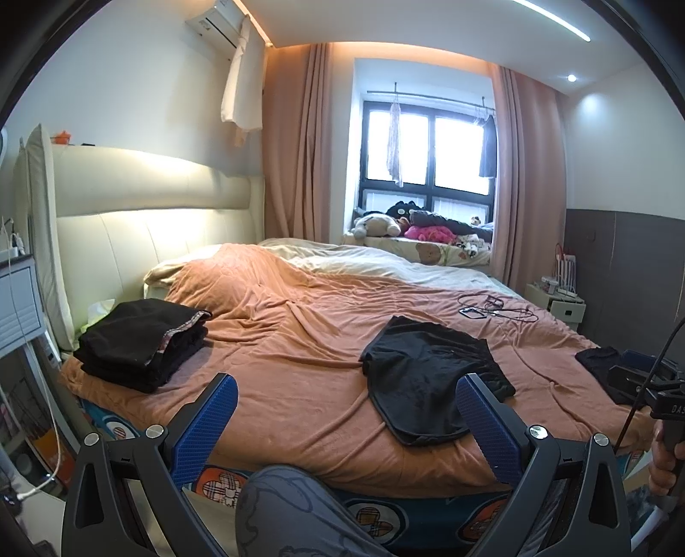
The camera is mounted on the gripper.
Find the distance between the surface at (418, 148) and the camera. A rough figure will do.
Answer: That's 2.4 meters.
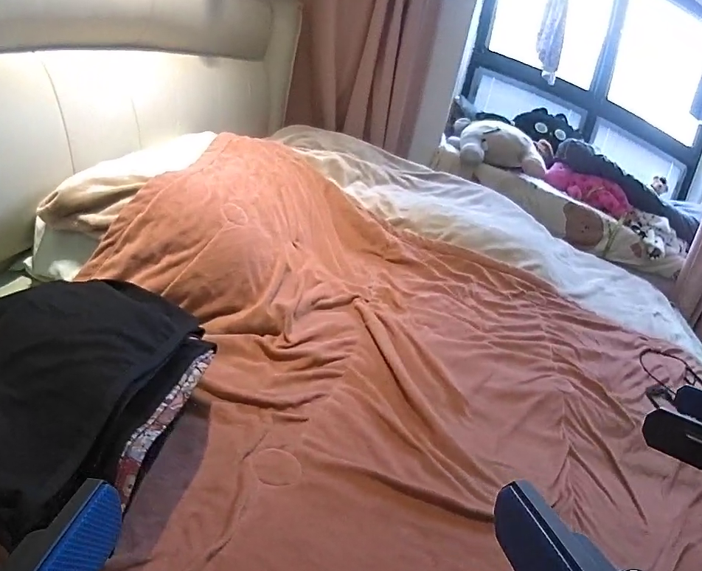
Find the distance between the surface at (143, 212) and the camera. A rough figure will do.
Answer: That's 0.6 meters.
